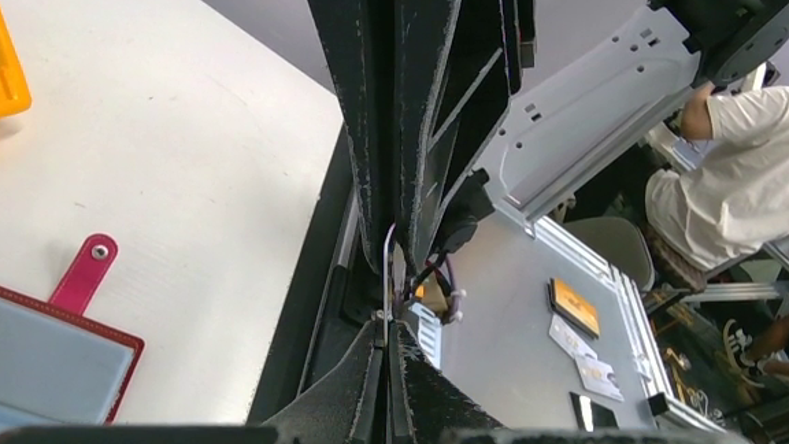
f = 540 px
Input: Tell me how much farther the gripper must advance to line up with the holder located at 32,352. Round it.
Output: roughly 7 cm
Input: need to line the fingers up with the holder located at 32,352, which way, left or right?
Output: left
